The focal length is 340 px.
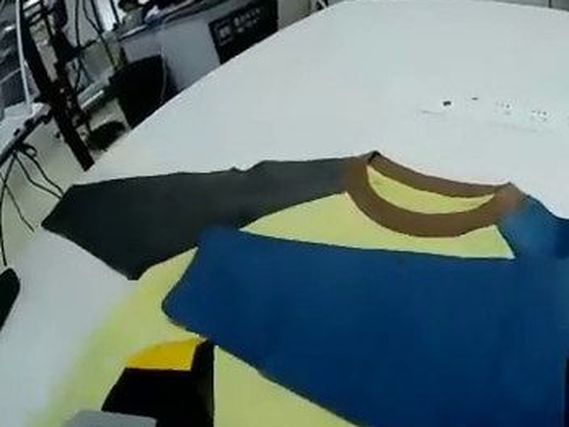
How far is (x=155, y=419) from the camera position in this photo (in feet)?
0.229

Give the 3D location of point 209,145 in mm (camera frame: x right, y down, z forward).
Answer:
(-95, -80, 412)

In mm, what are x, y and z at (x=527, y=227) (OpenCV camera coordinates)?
(161, 12, 190)

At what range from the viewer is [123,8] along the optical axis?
344.2cm

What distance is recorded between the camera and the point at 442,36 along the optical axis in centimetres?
48.6

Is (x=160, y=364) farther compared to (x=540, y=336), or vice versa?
(x=540, y=336)

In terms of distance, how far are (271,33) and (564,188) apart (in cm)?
226.9

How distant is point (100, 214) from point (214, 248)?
21.2 centimetres

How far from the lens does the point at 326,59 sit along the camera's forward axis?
51.5 centimetres

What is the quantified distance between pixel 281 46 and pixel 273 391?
639mm

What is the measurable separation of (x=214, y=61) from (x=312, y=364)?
2063mm

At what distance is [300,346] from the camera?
19.2 cm

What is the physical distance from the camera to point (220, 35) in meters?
1.869

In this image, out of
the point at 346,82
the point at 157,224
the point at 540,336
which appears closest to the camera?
the point at 540,336

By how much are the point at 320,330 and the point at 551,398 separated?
13.6 cm

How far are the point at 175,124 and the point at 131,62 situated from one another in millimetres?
2332

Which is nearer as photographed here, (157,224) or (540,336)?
(540,336)

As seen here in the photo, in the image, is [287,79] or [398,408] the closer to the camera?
[398,408]

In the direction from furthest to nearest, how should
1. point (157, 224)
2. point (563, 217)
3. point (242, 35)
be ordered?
point (242, 35) → point (157, 224) → point (563, 217)

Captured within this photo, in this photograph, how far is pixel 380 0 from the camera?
78.8cm

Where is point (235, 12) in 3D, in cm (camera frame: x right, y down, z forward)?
(-37.8, -122.1, 187.6)

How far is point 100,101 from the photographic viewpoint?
11.911ft

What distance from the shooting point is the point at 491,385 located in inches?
5.33
